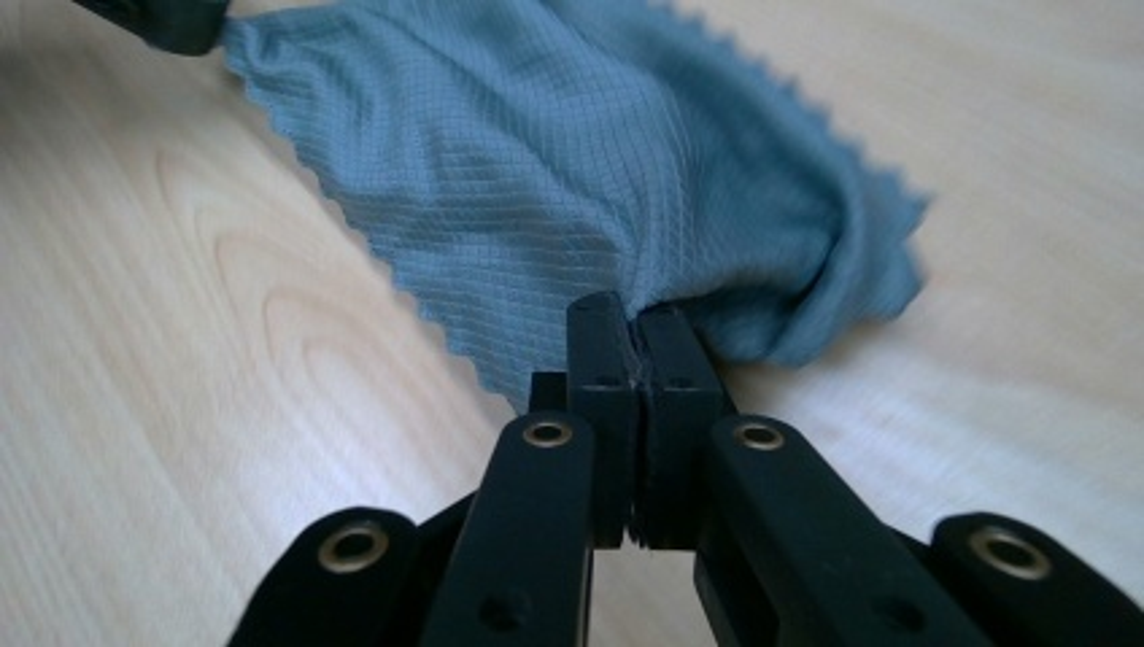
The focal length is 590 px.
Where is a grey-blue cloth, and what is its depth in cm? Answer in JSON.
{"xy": [557, 155], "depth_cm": 14.5}
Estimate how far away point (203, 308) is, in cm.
16.7
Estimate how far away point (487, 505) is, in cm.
6.0
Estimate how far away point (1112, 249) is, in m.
0.146
